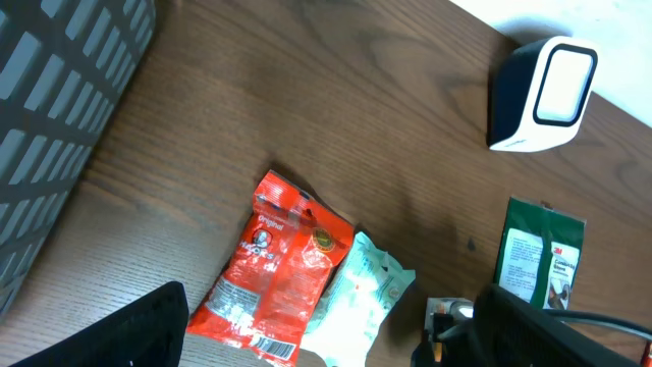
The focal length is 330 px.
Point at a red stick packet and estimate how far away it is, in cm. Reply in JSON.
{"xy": [255, 314], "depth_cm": 29.7}
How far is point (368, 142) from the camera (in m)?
0.371
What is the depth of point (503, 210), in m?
0.429
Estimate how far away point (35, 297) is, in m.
0.275
